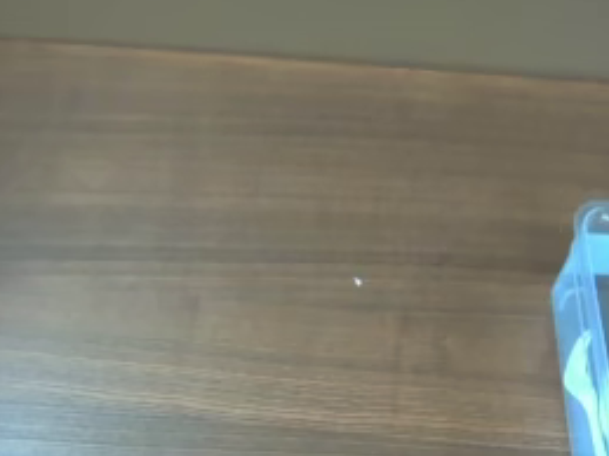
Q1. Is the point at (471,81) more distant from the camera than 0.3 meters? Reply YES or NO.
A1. YES

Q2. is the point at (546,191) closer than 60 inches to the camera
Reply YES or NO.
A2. YES

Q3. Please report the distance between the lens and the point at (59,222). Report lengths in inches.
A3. 26.1

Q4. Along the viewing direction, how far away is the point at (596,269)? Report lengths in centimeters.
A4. 62.4

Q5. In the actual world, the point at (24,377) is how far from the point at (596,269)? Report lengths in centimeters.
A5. 46.1

